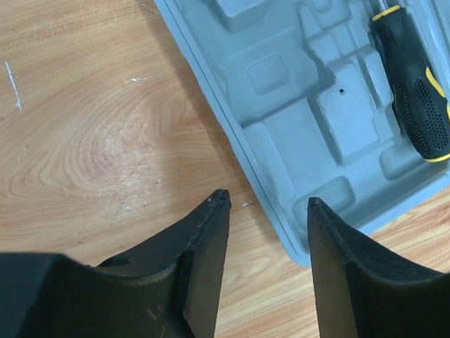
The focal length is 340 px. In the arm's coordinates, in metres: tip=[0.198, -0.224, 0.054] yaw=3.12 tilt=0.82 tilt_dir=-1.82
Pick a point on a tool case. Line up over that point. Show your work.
Tool case: pixel (268, 20)
Where the gripper would land: (256, 193)
Gap right in the image ≈ 0.006 m
Gap up in the image ≈ 0.088 m
Image right, in the arm's axes = (cos(yaw), sin(yaw)) = (cos(3.12), sin(3.12)) = (-1.000, 0.022)
Image up, in the arm's axes = (-sin(yaw), cos(yaw)) = (-0.022, -1.000)
Move = gap right × image right + gap up × image up = 0.006 × (-1.000, 0.022) + 0.088 × (-0.022, -1.000) = (-0.008, -0.088) m
Target = tip + move = (0.198, -0.224) + (-0.008, -0.088) = (0.190, -0.312) m
Distance to move = √((-0.008)² + (-0.088)²) = 0.088 m
Already lined up (within 0.02 m)? 0.088 ≥ 0.02, so no
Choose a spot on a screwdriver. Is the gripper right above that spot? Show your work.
Screwdriver: pixel (423, 110)
Where the gripper would land: (256, 193)
Gap right in the image ≈ 0.087 m
Gap up in the image ≈ 0.044 m
Image right, in the arm's axes = (cos(yaw), sin(yaw)) = (cos(3.12), sin(3.12)) = (-1.000, 0.022)
Image up, in the arm's axes = (-sin(yaw), cos(yaw)) = (-0.022, -1.000)
Move = gap right × image right + gap up × image up = 0.087 × (-1.000, 0.022) + 0.044 × (-0.022, -1.000) = (-0.088, -0.042) m
Target = tip + move = (0.198, -0.224) + (-0.088, -0.042) = (0.110, -0.266) m
Distance to move = √((-0.088)² + (-0.042)²) = 0.098 m
Lined up (within 0.02 m)? 0.098 ≥ 0.02, so no
